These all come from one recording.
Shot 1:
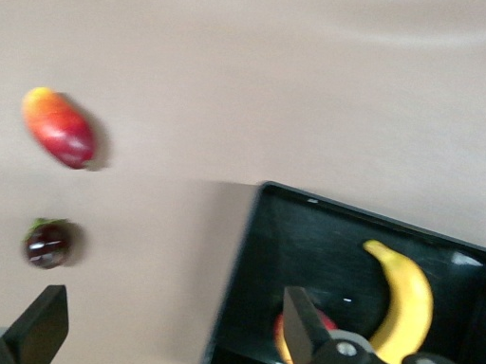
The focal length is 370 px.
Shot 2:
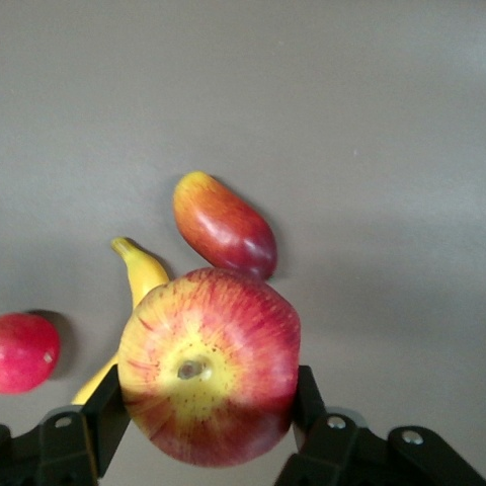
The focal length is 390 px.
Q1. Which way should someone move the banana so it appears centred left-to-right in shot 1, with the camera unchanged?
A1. left

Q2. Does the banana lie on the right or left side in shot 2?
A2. left

